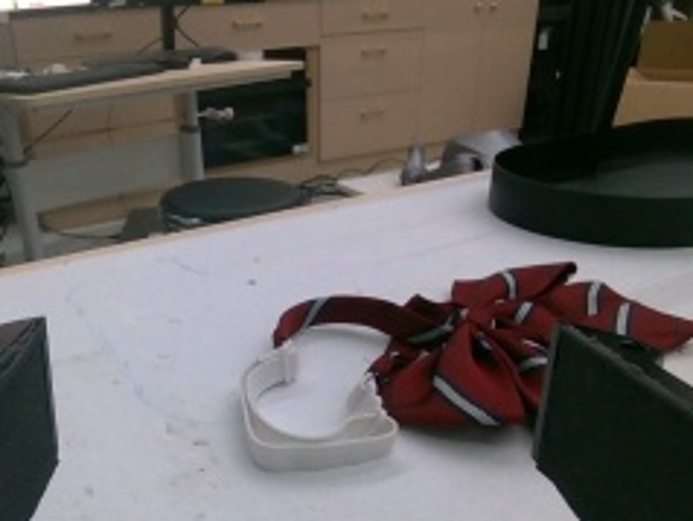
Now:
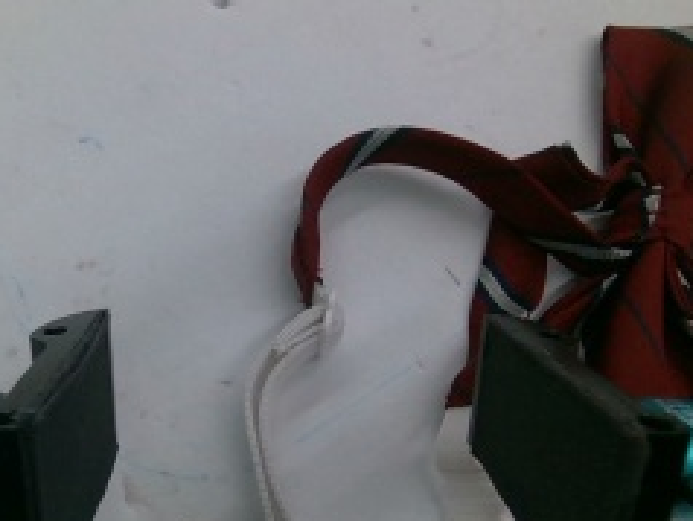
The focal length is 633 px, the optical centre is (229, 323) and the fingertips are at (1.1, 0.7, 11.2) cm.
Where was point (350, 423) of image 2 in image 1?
[302, 404]
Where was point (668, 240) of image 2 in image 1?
[472, 321]
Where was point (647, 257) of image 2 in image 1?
[462, 327]
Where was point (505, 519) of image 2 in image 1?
[382, 412]
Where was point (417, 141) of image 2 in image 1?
[341, 304]
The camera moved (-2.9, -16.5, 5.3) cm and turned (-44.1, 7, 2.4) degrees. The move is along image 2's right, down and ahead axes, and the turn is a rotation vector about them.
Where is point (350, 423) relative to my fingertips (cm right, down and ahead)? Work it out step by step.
In image 1: (302, 404)
Lens distortion: small
Without the rotation = (302, 404) rotated by (44.1, -7, -2.4) degrees = (220, -152)
Parallax in y = -152 - 423 = -575 px
Pixels from centre = -152 - 323 = -475 px
Depth = (focal length × move down - pixels from centre × move ahead) / parallax = (633 × (-16.5) - (-475) × 5.3) / (-575) = (-10444.5 - (-2517.5)) / (-575) = -7927 / (-575) = 13.8 cm
Right of the camera = (x - centre x) × depth / focal length = (350 - 229) × 13.8 / 633 = 2.6 cm
Down from the camera = (y - centre y) × depth / focal length = (423 - 323) × 13.8 / 633 = 2.2 cm
From the fingertips = (right, down, depth) - fingertips = (2.6, 2.2, 13.8) - (1.1, 0.7, 11.2) = (1.5, 1.5, 2.6) cm
Between the fingers? no
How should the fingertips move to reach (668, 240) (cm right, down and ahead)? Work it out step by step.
In image 1: (472, 321)
Lens distortion: small
Without the rotation = (472, 321) rotated by (44.1, -7, -2.4) degrees = (446, -293)
Parallax in y = -293 - 240 = -533 px
Pixels from centre = -293 - 323 = -616 px
Depth = (focal length × move down - pixels from centre × move ahead) / parallax = (633 × (-16.5) - (-616) × 5.3) / (-533) = (-10444.5 - (-3264.8)) / (-533) = -7179.7 / (-533) = 13.5 cm
Right of the camera = (x - centre x) × depth / focal length = (668 - 229) × 13.5 / 633 = 9.4 cm
Down from the camera = (y - centre y) × depth / focal length = (240 - 323) × 13.5 / 633 = -1.8 cm
From the fingertips = (right, down, depth) - fingertips = (9.4, -1.8, 13.5) - (1.1, 0.7, 11.2) = (8.3, -2.5, 2.3) cm
Between the fingers? no
